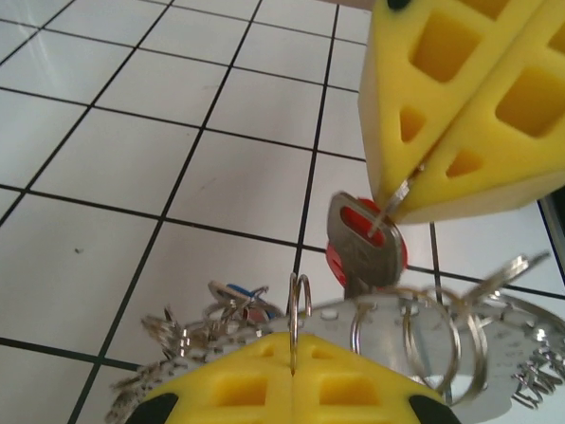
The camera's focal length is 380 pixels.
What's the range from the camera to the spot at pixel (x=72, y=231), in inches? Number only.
10.0
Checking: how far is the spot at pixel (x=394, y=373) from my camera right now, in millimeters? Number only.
70
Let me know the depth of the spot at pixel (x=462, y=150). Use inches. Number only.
2.7
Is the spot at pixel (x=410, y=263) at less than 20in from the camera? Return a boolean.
true
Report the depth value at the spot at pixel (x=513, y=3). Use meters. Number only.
0.064
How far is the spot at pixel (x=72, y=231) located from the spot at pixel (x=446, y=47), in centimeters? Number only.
25.5
